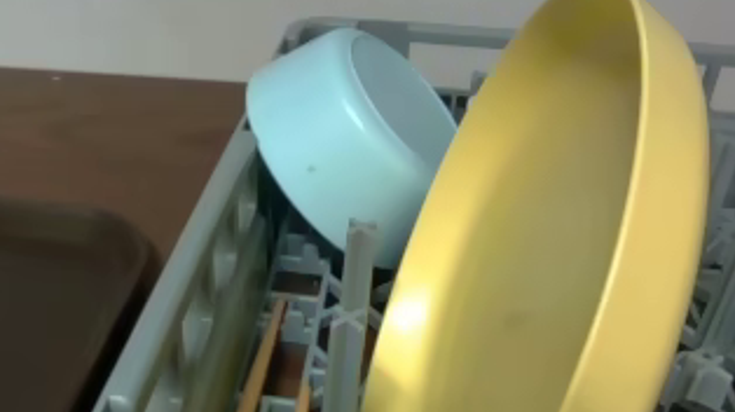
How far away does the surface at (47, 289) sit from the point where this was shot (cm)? 36.8 cm
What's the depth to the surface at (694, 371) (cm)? 23.6 cm
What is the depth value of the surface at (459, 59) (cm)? 50.3 cm
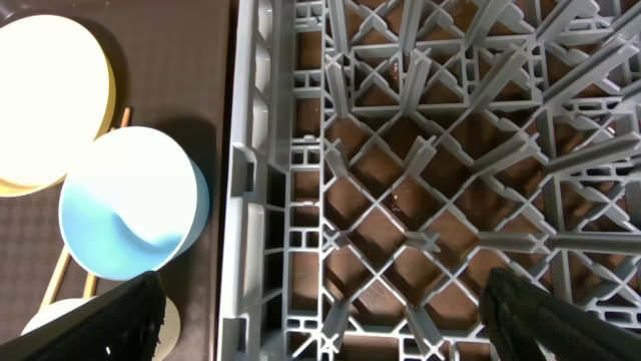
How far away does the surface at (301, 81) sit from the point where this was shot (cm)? 28.9 cm
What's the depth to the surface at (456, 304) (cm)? 24.5 cm
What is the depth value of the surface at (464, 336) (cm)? 22.9 cm
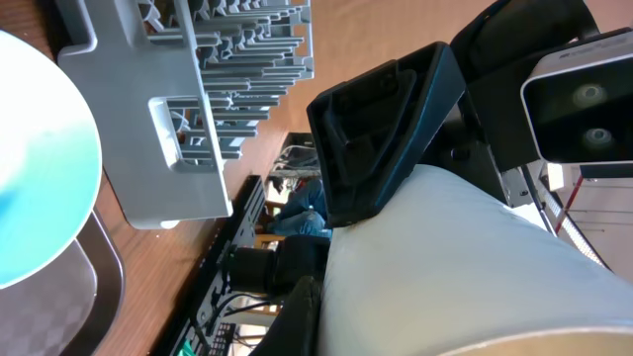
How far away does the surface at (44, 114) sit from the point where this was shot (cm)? 18.4 cm
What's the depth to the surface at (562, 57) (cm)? 13.7 cm
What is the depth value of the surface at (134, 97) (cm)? 23.3 cm
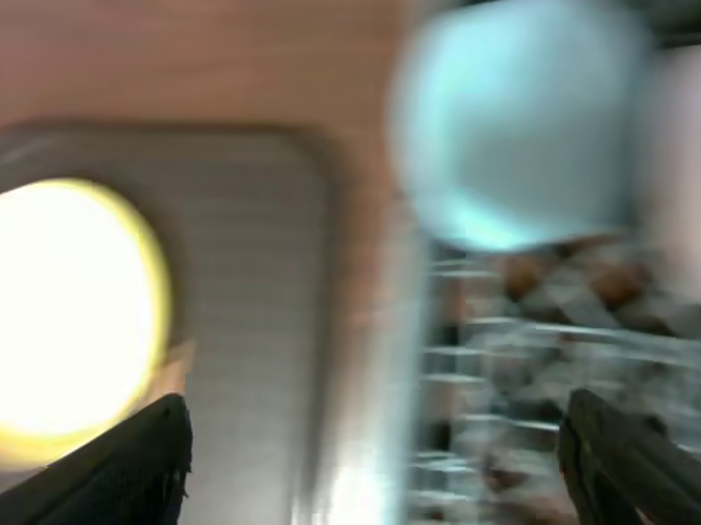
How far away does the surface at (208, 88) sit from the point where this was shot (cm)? 33.5 cm
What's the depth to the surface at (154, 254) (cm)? 33.3 cm
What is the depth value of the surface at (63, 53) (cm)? 36.2 cm
